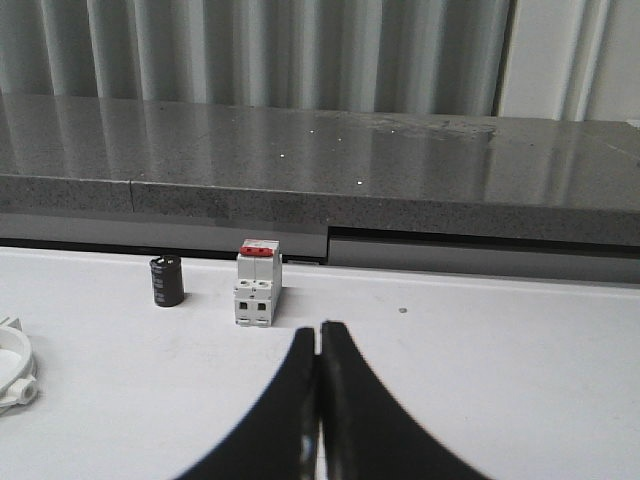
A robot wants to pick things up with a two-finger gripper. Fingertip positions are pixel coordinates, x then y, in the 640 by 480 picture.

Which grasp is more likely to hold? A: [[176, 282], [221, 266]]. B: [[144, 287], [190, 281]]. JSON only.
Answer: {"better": "B", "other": "finger_hits_object"}

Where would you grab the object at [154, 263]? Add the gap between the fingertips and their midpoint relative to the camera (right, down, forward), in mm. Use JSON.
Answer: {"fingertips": [[133, 293], [201, 279]], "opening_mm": 67, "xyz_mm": [-150, 59, 502]}

